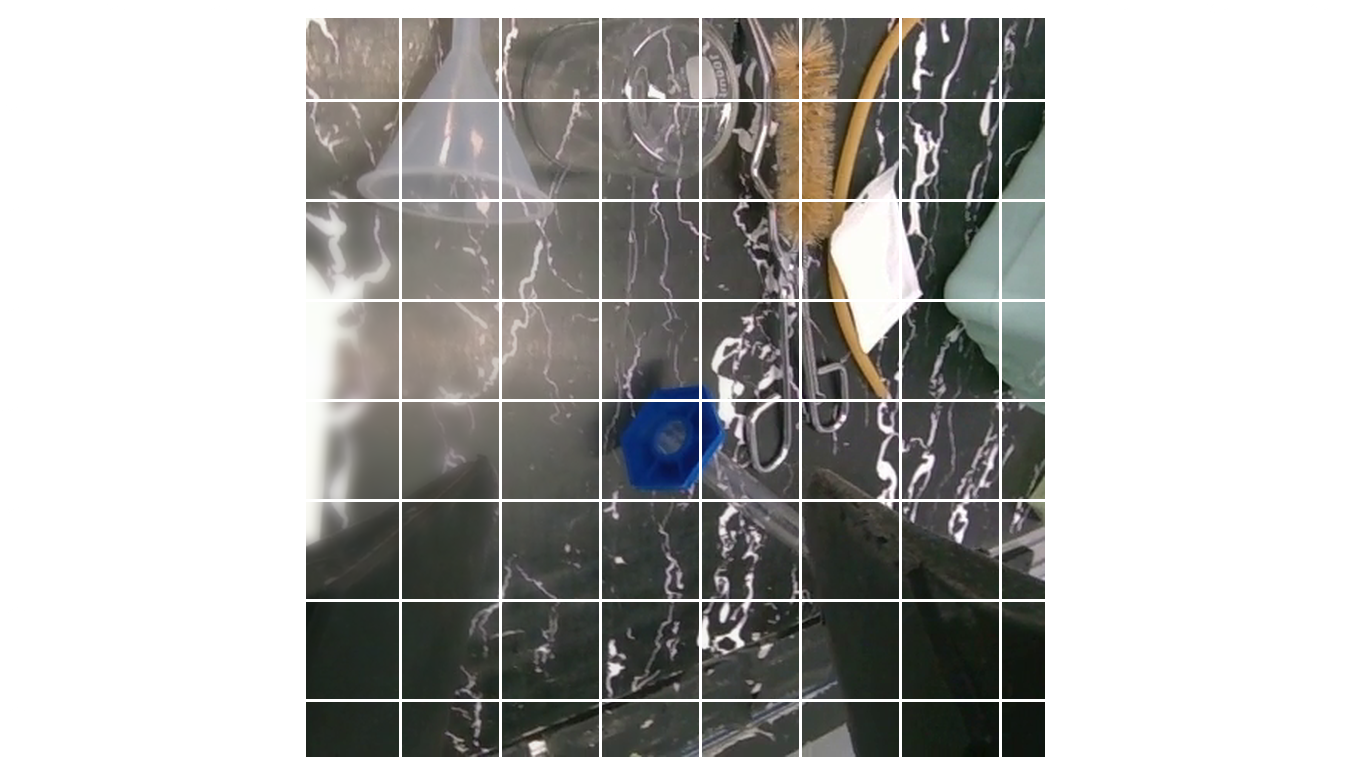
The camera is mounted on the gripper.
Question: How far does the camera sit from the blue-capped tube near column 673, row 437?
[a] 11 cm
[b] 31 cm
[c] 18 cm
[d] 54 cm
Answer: b

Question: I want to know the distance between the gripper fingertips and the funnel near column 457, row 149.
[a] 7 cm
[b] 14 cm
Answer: b

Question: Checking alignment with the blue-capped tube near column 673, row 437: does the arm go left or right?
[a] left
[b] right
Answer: b

